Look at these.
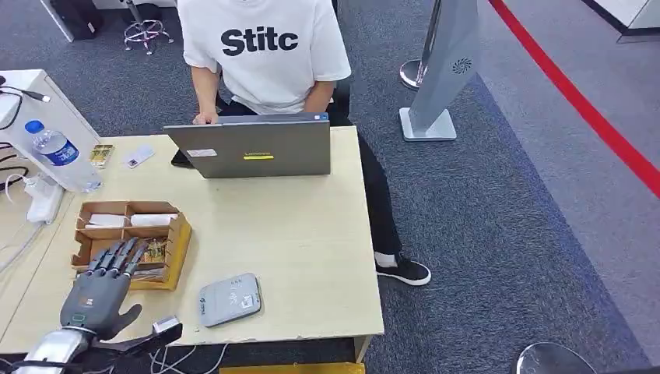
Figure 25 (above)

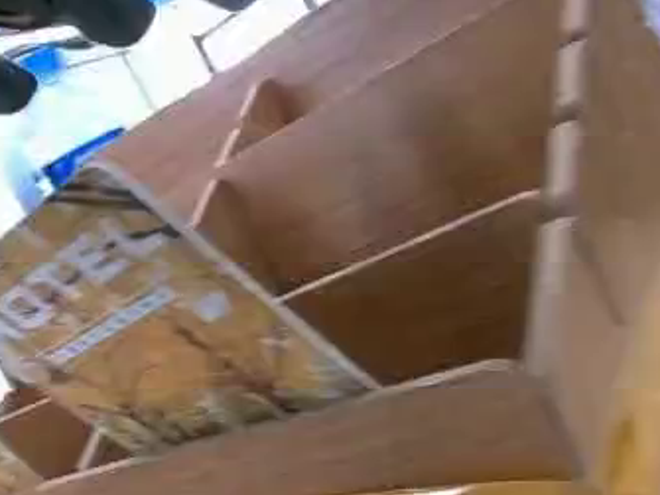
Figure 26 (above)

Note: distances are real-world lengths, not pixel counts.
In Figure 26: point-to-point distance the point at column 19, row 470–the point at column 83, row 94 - 36.4cm
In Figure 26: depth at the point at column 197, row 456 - 14.2cm
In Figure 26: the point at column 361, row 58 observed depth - 26.6cm
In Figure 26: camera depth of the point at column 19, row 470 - 16.7cm
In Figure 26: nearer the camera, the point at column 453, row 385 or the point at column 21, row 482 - the point at column 453, row 385
